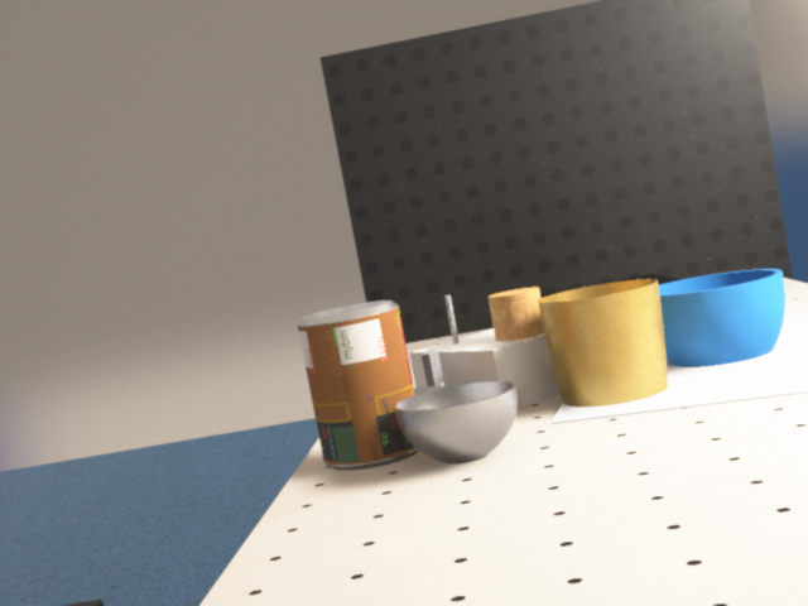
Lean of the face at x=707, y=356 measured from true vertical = 29 degrees
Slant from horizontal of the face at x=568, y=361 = 86 degrees
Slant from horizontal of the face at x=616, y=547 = 0 degrees
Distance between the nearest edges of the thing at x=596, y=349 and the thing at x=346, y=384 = 11.7cm
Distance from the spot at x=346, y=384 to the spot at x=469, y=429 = 10.2cm
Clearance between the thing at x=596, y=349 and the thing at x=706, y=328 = 2.9cm
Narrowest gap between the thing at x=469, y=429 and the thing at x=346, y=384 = 0.6cm
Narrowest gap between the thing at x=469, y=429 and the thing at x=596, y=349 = 8.7cm
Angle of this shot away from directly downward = 86 degrees
